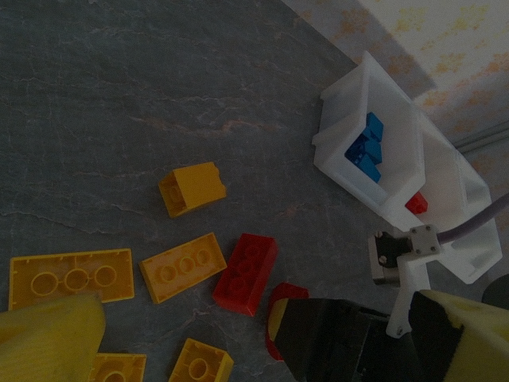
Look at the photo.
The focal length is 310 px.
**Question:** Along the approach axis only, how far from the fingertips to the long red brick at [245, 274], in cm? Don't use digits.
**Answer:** Thirteen centimetres

